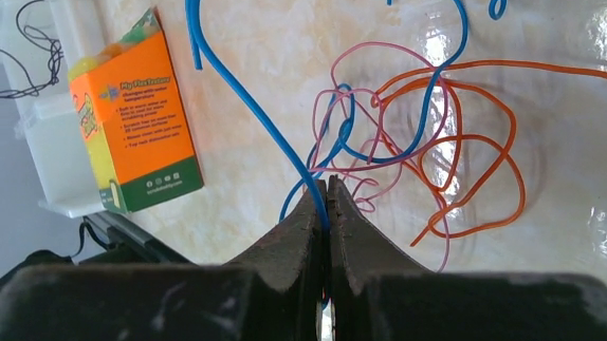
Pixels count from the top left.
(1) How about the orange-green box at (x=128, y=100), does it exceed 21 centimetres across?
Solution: no
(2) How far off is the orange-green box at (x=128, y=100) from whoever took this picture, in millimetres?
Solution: Roughly 324 millimetres.
